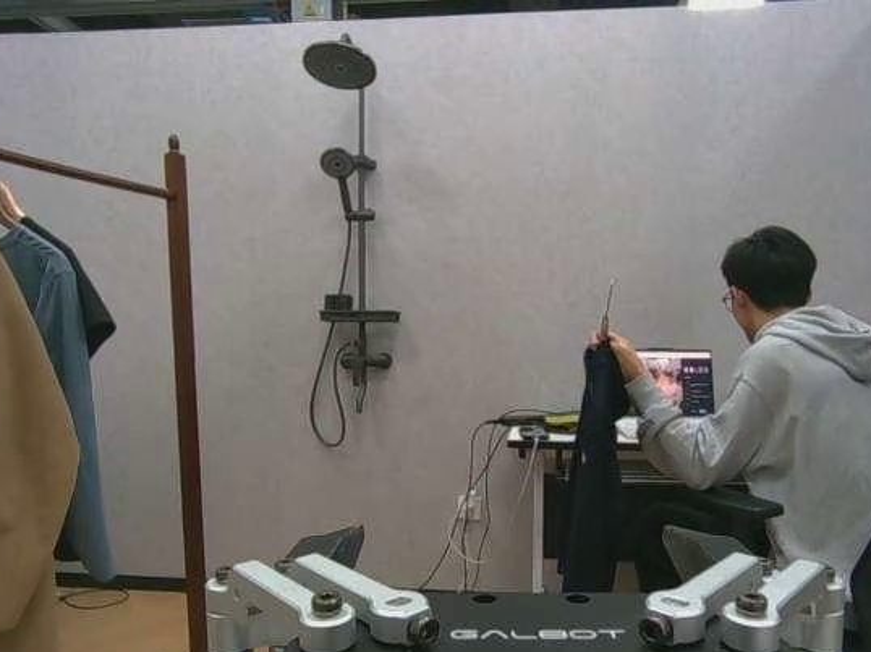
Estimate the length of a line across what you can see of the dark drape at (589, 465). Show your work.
True size ≈ 9.6 cm
Opposite edges: (571, 464), (618, 469)
Size in the image = √((618 − 571)² + (469 − 464)²) = 47 px
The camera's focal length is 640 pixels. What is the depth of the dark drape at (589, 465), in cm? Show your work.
Distance = focal length × true size / size in the image = 640 × 9.6 / 47 = 130.7 cm
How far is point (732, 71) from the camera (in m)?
2.17
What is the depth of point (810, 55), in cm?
214.4
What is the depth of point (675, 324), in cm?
226.8
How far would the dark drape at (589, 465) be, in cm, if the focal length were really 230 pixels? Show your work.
Distance = focal length × true size / size in the image = 230 × 9.6 / 47 = 47.0 cm
